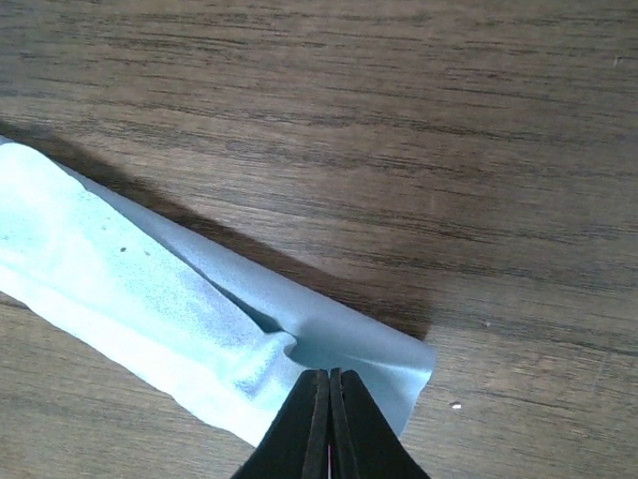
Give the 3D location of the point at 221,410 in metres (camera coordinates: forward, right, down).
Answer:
(0.125, -0.029, 0.052)

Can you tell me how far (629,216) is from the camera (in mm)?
96

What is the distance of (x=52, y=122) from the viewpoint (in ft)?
0.38

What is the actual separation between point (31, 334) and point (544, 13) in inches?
6.81

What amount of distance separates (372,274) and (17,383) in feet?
0.44

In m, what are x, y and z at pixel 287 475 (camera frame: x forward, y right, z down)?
(0.054, -0.004, 0.031)

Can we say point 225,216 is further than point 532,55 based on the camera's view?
Yes

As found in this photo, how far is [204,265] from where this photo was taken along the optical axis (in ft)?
0.36

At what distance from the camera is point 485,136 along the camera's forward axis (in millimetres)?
96

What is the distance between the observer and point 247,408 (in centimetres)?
11.7

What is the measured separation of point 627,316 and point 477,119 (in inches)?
2.47

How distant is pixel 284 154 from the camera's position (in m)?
0.11

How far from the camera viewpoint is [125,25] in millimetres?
103

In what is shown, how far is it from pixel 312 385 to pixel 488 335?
55 millimetres

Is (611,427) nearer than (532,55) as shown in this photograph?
No

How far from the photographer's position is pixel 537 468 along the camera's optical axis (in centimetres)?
12.1

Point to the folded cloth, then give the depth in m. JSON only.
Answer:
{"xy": [131, 293], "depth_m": 0.111}
